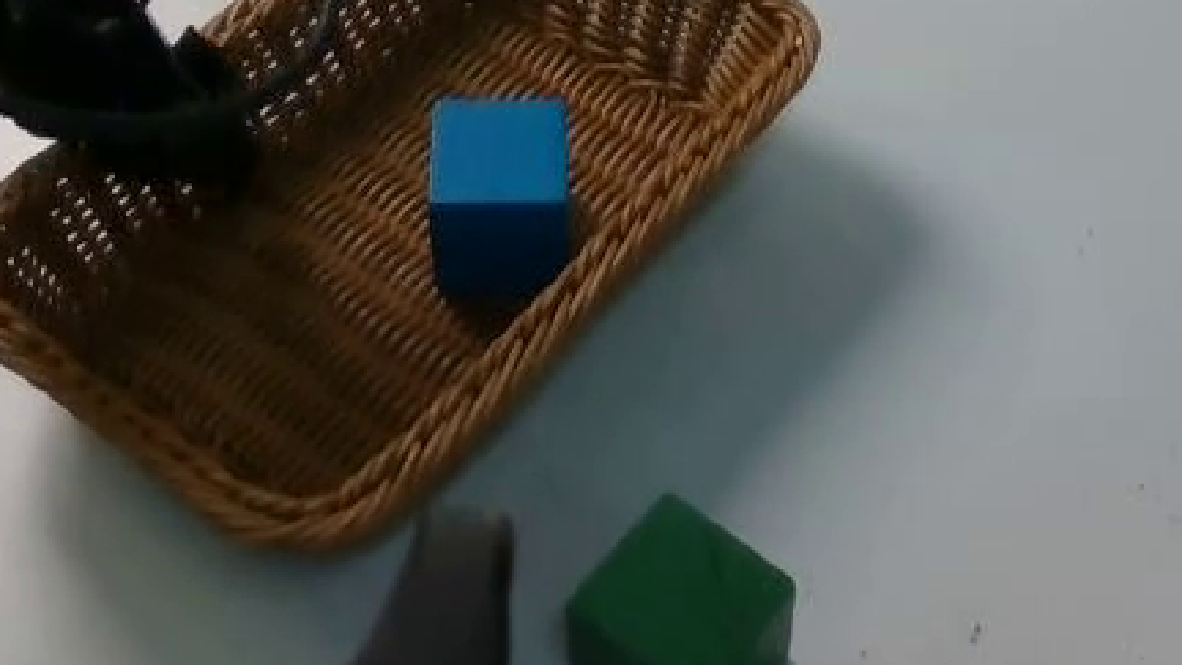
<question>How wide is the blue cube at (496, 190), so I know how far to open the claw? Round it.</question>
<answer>5 cm</answer>
